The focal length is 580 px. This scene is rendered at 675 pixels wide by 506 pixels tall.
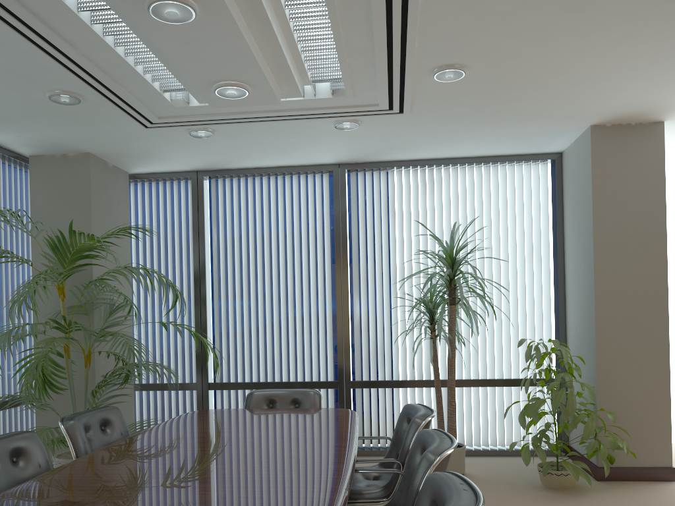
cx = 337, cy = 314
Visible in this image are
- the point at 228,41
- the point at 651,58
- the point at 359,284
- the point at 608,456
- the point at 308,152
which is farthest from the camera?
the point at 359,284

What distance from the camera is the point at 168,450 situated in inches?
126

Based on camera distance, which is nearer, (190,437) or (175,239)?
(190,437)

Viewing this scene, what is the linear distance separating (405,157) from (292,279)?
67.3 inches

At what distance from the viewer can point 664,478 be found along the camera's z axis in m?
4.90

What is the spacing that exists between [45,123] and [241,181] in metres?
2.10

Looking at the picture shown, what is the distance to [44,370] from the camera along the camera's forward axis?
4932 millimetres

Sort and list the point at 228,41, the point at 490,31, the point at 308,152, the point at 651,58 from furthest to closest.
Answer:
the point at 308,152
the point at 651,58
the point at 490,31
the point at 228,41

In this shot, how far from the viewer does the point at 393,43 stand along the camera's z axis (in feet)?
11.0

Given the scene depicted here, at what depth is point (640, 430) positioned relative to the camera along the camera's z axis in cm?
494

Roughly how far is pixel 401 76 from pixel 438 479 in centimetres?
273

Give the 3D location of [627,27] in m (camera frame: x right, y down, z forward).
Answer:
(1.62, -1.61, 3.24)

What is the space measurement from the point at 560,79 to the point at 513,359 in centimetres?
290

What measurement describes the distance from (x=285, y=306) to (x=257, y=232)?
859 mm

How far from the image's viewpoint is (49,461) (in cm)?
334

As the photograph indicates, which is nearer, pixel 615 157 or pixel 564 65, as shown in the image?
pixel 564 65

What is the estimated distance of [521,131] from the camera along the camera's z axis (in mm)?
5092

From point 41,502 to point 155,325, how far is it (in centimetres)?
418

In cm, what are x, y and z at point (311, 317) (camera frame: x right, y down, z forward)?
(-28, 3, 620)

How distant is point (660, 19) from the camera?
3165 mm

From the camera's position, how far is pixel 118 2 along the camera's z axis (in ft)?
8.28

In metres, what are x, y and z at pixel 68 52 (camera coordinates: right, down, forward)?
(-1.55, -1.51, 3.35)

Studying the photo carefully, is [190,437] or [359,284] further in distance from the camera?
[359,284]
